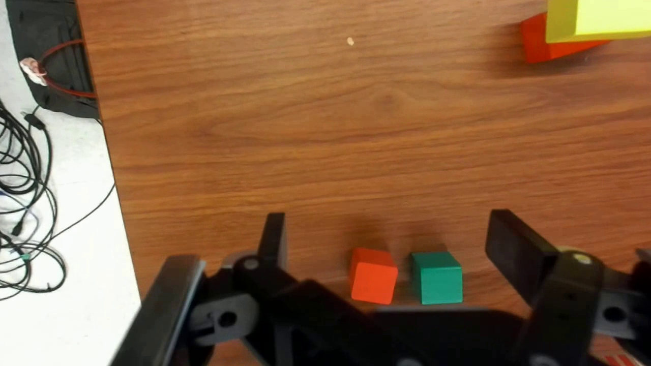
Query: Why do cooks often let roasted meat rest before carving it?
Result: Resting helps the meat hold on to more of its juices when it is cut.
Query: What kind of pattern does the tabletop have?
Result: It has a brown wood grain with darker streaks running across it.
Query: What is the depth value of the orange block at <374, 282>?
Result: 26.5 cm
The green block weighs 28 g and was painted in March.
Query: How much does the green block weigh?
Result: 28 g
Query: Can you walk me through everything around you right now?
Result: My black gripper is over a brown wooden table, with an orange block and a green block between its fingers. Near the top right corner, a yellow block sits over another orange-red one. Off the table's left side there are tangled black cables and a dark object with a reddish cord on a white surface.
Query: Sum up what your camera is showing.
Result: A black gripper is held over a wooden table with a few colored blocks on it, and loose cables lie off to the left.
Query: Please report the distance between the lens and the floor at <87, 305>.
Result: 116.3 cm
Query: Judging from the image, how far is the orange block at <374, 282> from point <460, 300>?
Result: 6.4 cm
